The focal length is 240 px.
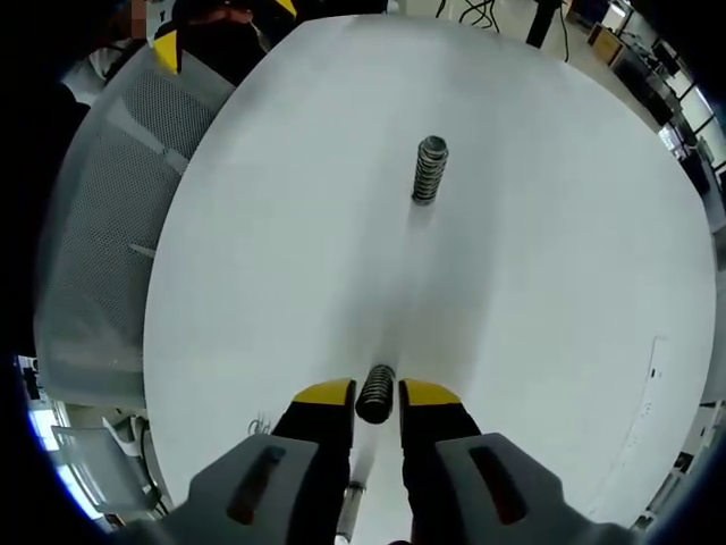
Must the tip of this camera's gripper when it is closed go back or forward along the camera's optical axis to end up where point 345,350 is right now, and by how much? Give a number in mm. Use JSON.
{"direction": "forward", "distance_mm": 23}

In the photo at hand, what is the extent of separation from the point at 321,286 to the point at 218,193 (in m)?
0.136

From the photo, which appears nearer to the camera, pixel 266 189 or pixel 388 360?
pixel 388 360

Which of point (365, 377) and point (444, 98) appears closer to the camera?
point (365, 377)

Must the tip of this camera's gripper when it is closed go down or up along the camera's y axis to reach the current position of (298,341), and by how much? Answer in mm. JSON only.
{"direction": "up", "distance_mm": 19}

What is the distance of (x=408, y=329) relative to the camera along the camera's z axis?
14.7 cm

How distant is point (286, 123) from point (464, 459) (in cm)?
25.7

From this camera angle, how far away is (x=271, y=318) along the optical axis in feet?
0.509

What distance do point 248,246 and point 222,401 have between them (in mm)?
129

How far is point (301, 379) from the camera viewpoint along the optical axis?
14.8 centimetres

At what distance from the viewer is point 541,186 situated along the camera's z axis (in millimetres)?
153

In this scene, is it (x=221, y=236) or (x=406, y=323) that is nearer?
(x=406, y=323)

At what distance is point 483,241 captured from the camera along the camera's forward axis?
151mm

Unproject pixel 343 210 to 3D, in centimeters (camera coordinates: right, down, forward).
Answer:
(-2.1, -4.7, 16.2)

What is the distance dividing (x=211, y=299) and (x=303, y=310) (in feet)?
0.276

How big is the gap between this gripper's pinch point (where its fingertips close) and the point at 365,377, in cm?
2.2

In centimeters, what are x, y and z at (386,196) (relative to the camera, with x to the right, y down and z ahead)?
(0.9, -5.6, 16.1)

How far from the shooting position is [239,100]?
0.644 feet

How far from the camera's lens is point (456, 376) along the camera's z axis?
141 mm

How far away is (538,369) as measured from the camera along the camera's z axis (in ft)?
0.443

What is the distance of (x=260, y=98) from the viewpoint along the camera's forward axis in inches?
7.56

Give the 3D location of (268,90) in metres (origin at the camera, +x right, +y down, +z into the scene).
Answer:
(-0.121, -0.215, 0.193)

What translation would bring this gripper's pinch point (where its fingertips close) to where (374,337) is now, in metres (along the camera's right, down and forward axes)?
(-0.003, -0.024, 0.023)

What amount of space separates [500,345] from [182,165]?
37.6 cm

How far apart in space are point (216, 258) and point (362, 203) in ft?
0.414
